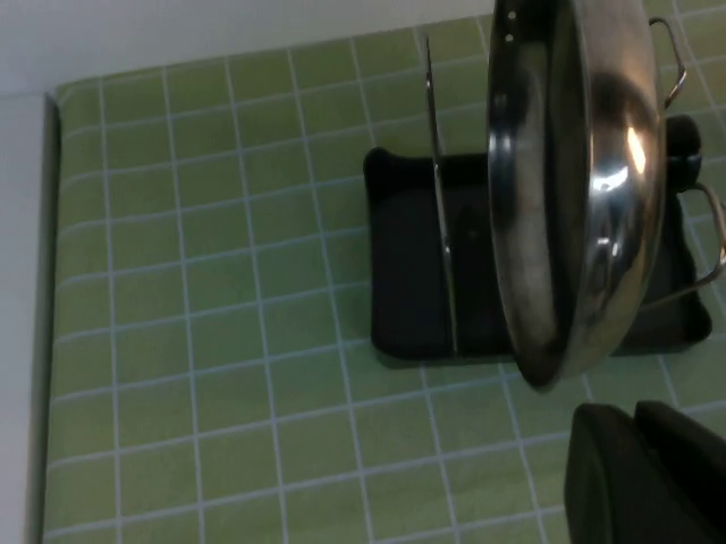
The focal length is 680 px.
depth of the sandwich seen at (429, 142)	not in view
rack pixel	(407, 272)
